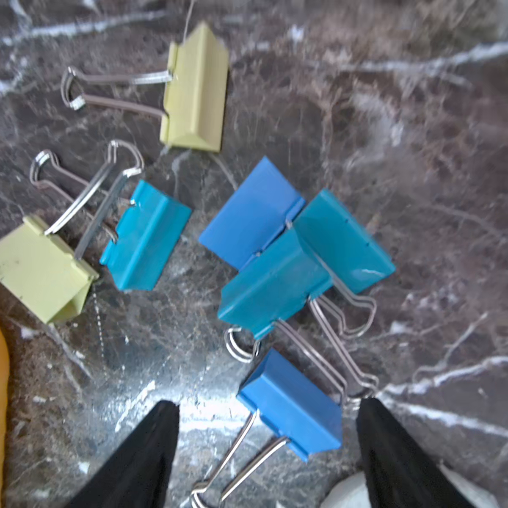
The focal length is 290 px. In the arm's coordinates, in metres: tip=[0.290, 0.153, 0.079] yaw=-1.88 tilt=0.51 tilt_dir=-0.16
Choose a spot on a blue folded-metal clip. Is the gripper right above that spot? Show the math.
Blue folded-metal clip: at (296, 409)
Going straight down, the gripper lands at: (274, 361)
Error right in the picture ≈ 0.012 m
Error up in the picture ≈ -0.020 m
Picture right, in the arm's axes = (cos(yaw), sin(yaw)) = (cos(-1.88), sin(-1.88)) = (-0.304, -0.953)
Picture up, in the arm's axes = (-sin(yaw), cos(yaw)) = (0.953, -0.304)
Move = error right * picture right + error up * picture up = 0.012 * (-0.304, -0.953) + (-0.020) * (0.953, -0.304) = (-0.023, -0.005) m
New position = tip + move = (0.290, 0.153) + (-0.023, -0.005) = (0.267, 0.148) m
Distance to move = sqrt((-0.023)^2 + (-0.005)^2) = 0.024 m
Lined up (within 0.02 m)? 0.024 >= 0.02, so no
